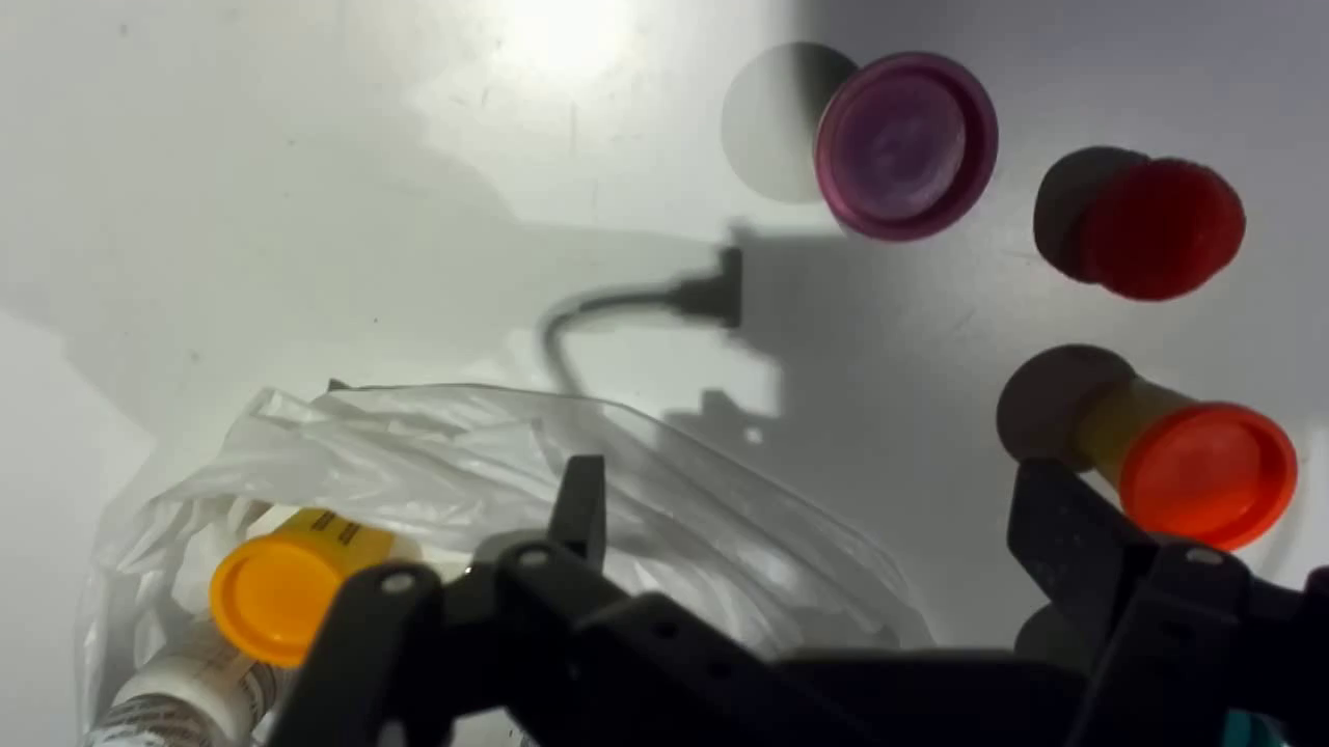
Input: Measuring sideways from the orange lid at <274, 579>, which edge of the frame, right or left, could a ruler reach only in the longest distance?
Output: right
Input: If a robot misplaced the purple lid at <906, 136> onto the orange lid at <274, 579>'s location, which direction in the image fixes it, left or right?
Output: right
